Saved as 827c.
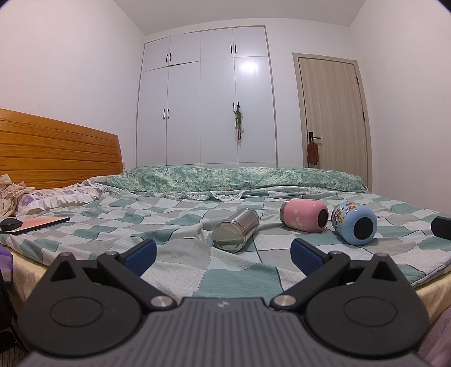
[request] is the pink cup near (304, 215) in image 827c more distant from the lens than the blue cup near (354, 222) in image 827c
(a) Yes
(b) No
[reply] (a)
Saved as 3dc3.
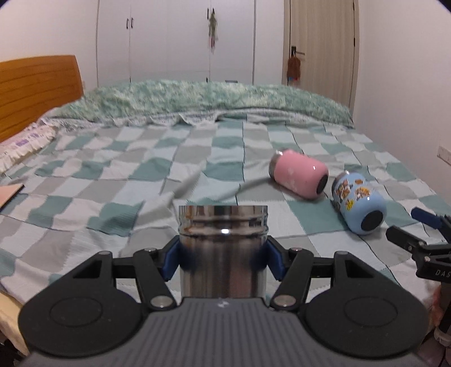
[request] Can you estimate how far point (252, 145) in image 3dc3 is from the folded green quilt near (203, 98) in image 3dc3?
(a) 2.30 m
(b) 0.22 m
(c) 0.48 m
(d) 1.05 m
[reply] (c)
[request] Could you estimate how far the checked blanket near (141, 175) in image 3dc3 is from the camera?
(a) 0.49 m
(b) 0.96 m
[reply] (a)
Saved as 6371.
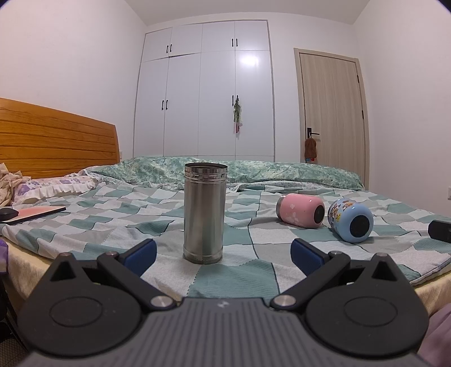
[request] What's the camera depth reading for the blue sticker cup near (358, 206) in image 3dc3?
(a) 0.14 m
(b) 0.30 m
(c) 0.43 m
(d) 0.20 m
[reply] (b)
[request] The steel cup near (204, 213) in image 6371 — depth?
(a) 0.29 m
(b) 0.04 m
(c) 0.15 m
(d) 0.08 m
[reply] (a)
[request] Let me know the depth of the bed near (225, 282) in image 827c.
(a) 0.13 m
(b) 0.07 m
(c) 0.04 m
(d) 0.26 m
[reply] (d)
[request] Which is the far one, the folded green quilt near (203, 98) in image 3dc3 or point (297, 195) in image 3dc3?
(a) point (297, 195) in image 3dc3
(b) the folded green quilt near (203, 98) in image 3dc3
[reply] (b)
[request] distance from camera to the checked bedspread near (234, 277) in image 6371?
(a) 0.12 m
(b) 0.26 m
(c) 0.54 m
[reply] (b)
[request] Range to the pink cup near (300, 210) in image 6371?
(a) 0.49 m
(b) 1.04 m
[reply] (a)
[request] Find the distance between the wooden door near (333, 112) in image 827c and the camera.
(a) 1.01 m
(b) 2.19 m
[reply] (b)
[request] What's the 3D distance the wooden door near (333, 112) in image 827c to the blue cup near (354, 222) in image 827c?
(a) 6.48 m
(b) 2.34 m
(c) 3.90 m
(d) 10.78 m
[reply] (b)
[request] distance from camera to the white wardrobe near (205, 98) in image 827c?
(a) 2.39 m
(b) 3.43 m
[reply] (a)
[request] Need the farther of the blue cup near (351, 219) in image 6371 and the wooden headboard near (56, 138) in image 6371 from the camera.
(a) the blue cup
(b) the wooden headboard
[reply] (b)
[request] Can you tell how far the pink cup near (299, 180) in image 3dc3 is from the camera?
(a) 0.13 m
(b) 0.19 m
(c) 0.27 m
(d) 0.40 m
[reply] (d)
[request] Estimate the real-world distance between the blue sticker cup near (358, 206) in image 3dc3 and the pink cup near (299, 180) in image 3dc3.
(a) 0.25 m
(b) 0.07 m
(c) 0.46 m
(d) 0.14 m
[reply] (d)
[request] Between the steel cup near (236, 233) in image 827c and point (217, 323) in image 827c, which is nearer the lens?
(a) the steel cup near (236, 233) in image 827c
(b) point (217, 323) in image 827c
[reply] (b)
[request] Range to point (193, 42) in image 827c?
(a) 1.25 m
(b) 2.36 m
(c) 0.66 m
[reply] (b)
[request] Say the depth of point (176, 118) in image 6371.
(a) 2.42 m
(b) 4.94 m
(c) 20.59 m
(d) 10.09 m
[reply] (a)
